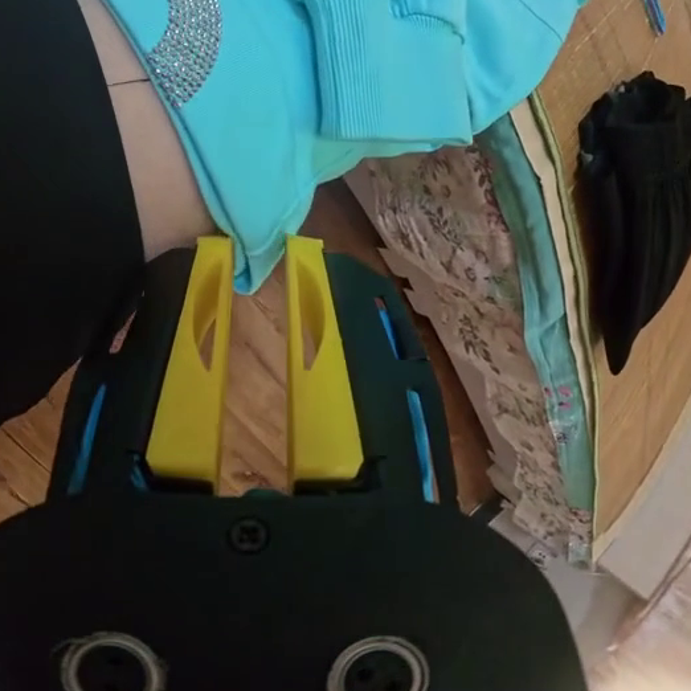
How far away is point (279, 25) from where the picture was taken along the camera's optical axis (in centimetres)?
9.7

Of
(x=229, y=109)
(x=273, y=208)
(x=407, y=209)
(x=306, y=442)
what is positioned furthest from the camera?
(x=407, y=209)

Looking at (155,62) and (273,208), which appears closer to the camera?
(155,62)

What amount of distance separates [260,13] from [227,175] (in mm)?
61

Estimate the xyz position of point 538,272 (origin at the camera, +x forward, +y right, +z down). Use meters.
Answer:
(0.359, 0.199, -0.062)

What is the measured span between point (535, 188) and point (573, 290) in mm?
131

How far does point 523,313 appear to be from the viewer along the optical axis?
40.0cm

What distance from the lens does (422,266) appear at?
1.699 feet

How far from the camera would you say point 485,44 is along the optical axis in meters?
0.19

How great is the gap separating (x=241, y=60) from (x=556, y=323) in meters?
0.42

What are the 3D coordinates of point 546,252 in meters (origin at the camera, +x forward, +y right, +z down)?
(0.337, 0.199, -0.077)

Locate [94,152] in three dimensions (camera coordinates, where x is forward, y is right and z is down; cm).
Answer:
(7.8, -7.0, -5.2)

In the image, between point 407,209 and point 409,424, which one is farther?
point 407,209

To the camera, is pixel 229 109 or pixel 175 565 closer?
pixel 175 565

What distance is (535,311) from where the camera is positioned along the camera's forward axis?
0.39 meters

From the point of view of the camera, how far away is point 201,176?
10.0 centimetres

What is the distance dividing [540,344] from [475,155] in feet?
0.79

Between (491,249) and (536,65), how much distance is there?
0.653 feet

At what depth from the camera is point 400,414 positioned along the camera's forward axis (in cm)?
7.8

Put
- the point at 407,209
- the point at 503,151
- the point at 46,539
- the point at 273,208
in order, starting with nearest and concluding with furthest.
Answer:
the point at 46,539, the point at 273,208, the point at 503,151, the point at 407,209

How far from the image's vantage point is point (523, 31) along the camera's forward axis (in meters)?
0.20

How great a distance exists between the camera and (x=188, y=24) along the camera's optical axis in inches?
2.93

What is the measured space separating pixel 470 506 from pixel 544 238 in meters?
1.34
